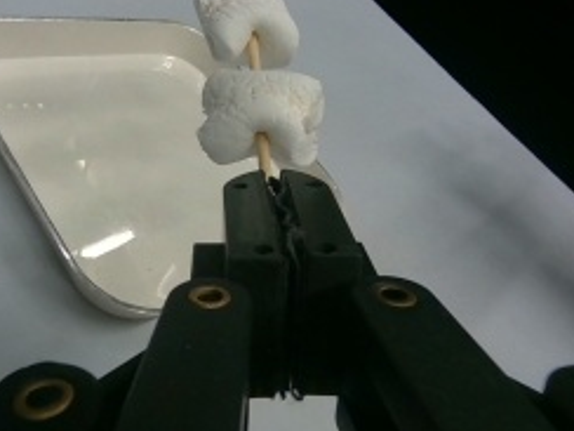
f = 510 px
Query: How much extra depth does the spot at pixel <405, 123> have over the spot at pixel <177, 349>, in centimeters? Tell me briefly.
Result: Just about 35.1 cm.
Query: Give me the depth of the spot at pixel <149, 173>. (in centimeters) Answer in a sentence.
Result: That's 22.5 cm.
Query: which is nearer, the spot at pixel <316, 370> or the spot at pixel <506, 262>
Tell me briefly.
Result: The spot at pixel <316, 370>, it seems.
